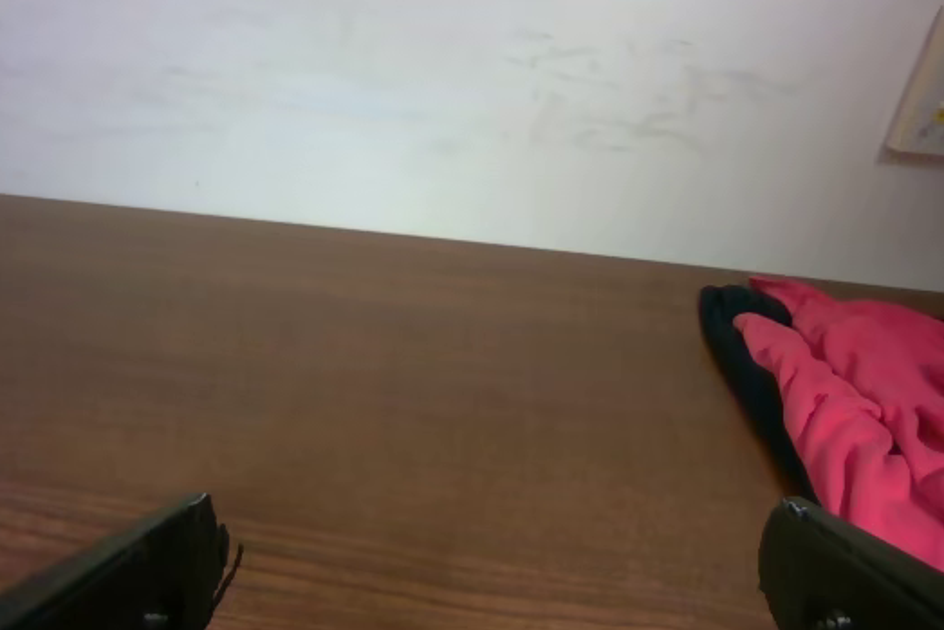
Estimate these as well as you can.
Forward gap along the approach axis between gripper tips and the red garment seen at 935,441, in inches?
about 8.3 in
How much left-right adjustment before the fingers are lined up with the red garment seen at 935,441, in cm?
right 26.2 cm
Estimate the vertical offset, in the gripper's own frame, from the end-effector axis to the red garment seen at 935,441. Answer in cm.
down 14.2 cm
